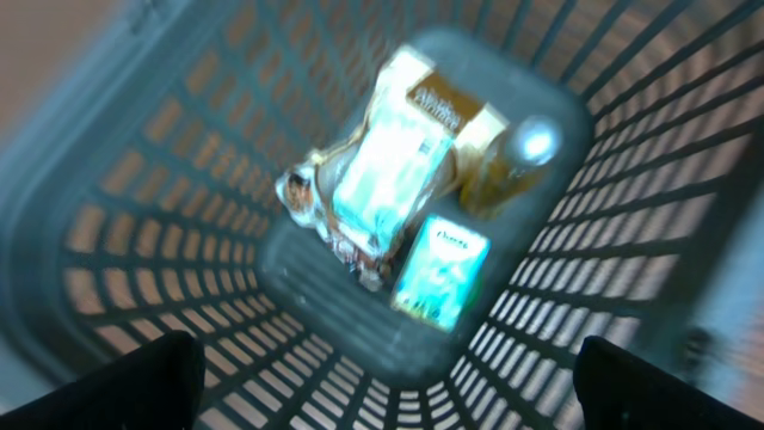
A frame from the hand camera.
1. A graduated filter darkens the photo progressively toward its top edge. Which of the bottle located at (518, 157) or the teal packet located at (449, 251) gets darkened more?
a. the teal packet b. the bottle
b. the bottle
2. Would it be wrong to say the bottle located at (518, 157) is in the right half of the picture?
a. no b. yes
a. no
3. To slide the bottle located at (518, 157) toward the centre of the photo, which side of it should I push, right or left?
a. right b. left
a. right
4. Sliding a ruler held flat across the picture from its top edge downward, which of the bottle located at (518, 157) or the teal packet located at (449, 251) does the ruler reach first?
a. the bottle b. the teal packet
a. the bottle
